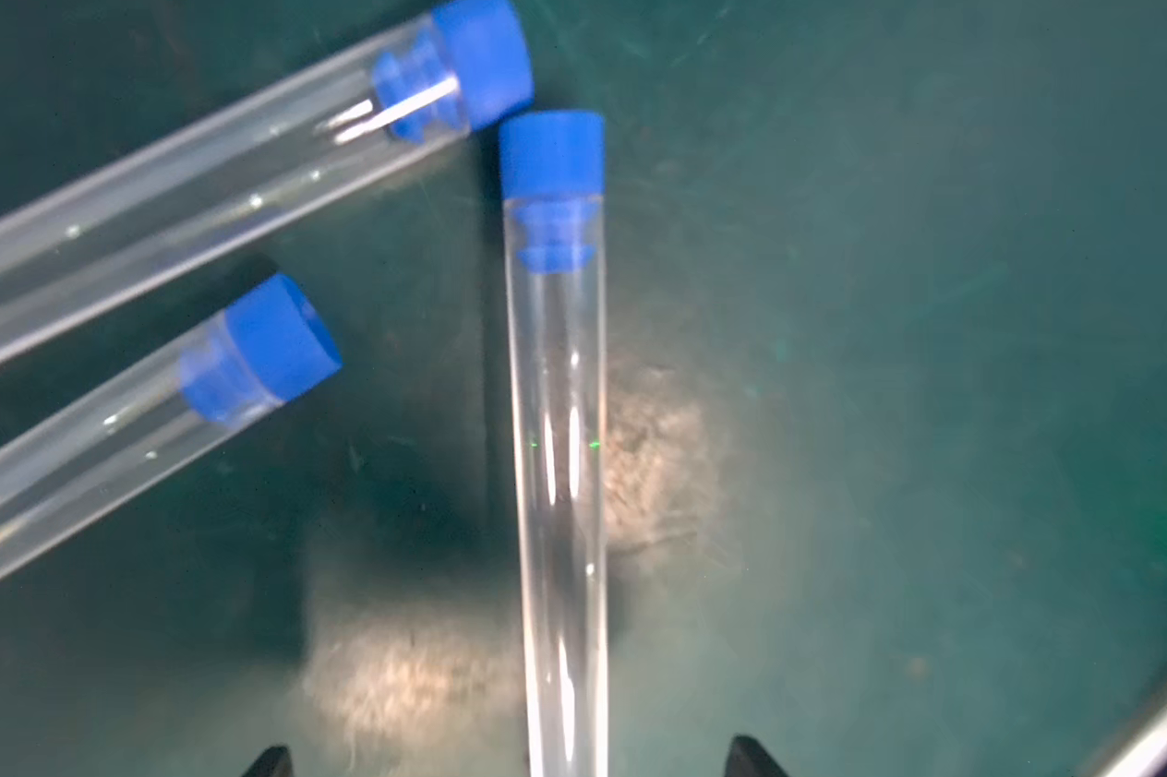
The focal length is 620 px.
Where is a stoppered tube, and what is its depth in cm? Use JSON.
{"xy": [558, 520], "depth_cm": 11.6}
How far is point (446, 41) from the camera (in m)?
0.090
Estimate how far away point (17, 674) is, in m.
0.105
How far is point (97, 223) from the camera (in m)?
0.093
